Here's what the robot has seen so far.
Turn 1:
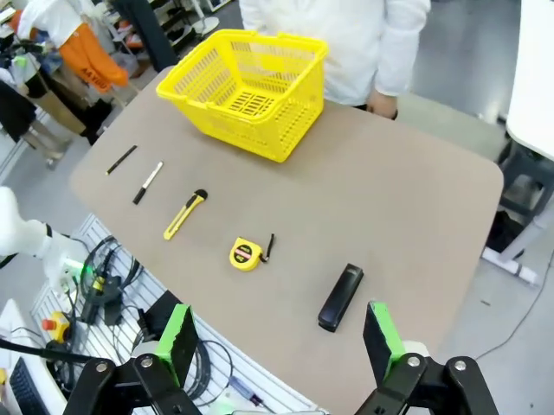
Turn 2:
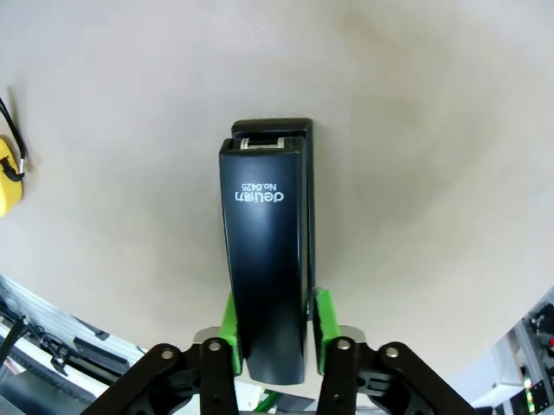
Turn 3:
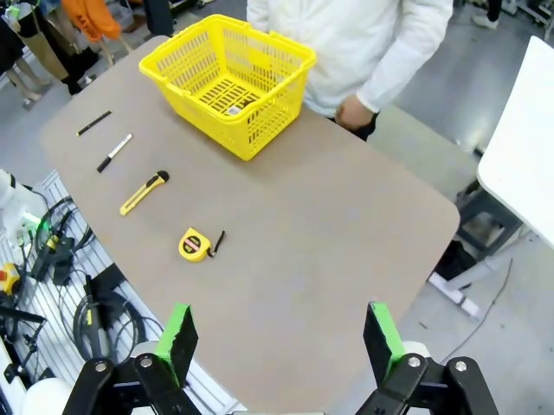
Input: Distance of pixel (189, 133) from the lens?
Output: The depth of pixel (189, 133) is 0.762 metres.
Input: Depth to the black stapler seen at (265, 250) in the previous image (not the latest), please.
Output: The camera sees the black stapler seen at (265, 250) in the previous image (not the latest) at a depth of 0.107 metres.
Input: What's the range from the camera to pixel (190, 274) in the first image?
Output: The z-distance from the camera to pixel (190, 274) in the first image is 0.640 metres.
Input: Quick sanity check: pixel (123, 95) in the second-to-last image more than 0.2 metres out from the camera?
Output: No
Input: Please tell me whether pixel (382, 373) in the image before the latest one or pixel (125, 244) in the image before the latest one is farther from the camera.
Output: Between pixel (382, 373) in the image before the latest one and pixel (125, 244) in the image before the latest one, the greater distance from the camera belongs to pixel (125, 244) in the image before the latest one.
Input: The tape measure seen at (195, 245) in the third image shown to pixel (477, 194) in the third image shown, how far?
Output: Measured point to point, the tape measure seen at (195, 245) in the third image shown and pixel (477, 194) in the third image shown are 1.244 metres apart.
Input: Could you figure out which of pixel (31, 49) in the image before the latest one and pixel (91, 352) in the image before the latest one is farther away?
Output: For pixel (31, 49) in the image before the latest one versus pixel (91, 352) in the image before the latest one, the deeper object is pixel (91, 352) in the image before the latest one.
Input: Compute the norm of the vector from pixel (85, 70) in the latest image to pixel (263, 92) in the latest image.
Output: Straight-line distance, pixel (85, 70) in the latest image to pixel (263, 92) in the latest image: 2.637 metres.
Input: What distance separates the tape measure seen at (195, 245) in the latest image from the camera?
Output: Looking through the camera, the tape measure seen at (195, 245) in the latest image is about 0.609 metres away.
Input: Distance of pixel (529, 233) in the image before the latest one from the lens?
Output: Along the camera's viewing axis, pixel (529, 233) in the image before the latest one is 0.134 metres out.
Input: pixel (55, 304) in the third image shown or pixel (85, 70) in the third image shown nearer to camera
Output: Of pixel (55, 304) in the third image shown and pixel (85, 70) in the third image shown, the one in front from the camera's view is pixel (55, 304) in the third image shown.
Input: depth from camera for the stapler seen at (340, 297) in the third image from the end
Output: The distance from the camera to the stapler seen at (340, 297) in the third image from the end is 0.495 metres.
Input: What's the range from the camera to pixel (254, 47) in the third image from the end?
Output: Pixel (254, 47) in the third image from the end appears at a camera distance of 0.711 metres.
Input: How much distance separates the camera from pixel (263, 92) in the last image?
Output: The estimated depth of pixel (263, 92) in the last image from the camera is 0.784 metres.
